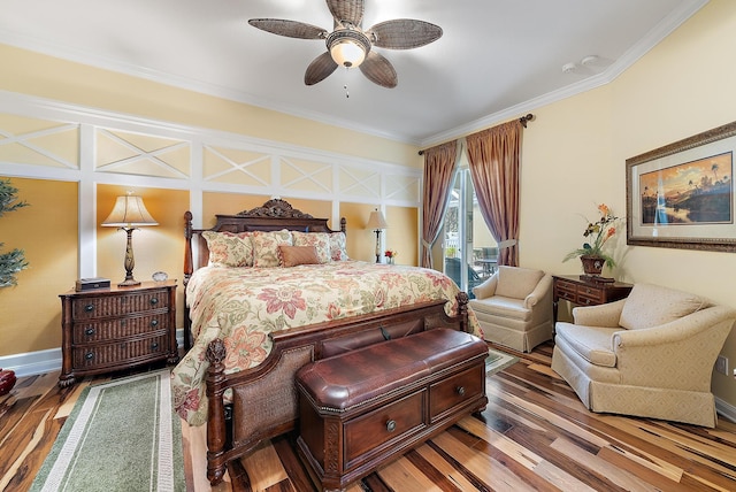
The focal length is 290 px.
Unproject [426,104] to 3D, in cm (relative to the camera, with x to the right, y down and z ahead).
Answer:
(80, -195, 396)

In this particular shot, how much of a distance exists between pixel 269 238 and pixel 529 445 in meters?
2.99

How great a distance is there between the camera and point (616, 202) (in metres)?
3.15

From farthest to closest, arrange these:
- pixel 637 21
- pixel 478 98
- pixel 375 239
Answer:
pixel 375 239 → pixel 478 98 → pixel 637 21

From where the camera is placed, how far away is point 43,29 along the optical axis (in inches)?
100.0

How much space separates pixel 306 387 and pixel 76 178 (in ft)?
10.5

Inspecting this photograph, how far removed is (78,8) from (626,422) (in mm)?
5171

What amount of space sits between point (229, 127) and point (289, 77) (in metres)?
1.02

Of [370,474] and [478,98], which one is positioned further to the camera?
[478,98]

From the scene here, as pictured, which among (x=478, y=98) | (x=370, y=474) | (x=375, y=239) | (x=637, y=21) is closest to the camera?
(x=370, y=474)

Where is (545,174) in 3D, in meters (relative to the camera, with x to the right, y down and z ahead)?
(2.34, -0.95, 3.79)

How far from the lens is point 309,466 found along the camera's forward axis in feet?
5.31

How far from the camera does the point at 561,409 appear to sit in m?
2.14

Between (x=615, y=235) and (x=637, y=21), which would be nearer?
(x=637, y=21)

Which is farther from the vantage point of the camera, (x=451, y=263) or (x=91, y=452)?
(x=451, y=263)

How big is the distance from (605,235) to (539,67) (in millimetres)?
1984

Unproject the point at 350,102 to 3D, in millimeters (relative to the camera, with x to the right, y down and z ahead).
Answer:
(-242, -1944, 3910)

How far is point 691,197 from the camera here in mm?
2361

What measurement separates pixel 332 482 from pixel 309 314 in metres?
0.85

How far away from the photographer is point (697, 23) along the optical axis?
2254 millimetres

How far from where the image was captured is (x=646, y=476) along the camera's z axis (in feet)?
5.05

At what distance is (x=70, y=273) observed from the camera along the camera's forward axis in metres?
2.87

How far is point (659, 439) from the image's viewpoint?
1.82 metres
